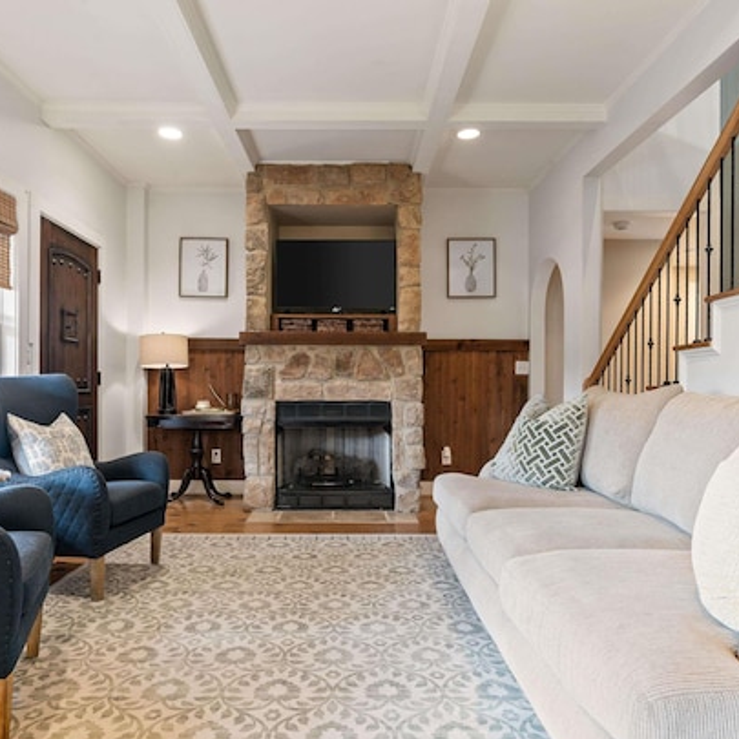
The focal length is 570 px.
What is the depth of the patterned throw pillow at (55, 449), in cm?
263.0
